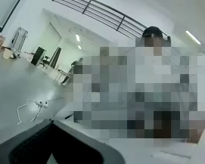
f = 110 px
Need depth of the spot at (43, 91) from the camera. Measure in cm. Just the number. 241.7
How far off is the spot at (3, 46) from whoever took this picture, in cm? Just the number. 290.5
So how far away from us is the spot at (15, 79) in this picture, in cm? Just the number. 185.7
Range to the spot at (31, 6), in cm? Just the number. 316.8
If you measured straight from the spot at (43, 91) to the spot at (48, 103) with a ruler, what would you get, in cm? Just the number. 49.2
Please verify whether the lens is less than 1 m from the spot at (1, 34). no
